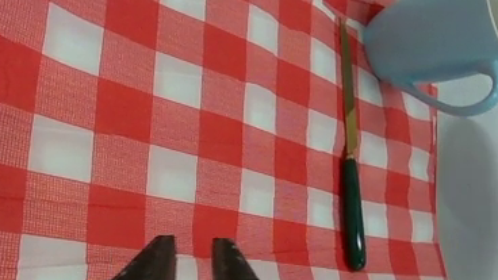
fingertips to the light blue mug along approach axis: 24.2 cm
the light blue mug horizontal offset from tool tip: right by 17.4 cm
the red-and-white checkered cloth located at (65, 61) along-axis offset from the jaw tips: 12.3 cm
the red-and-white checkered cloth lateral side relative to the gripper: left
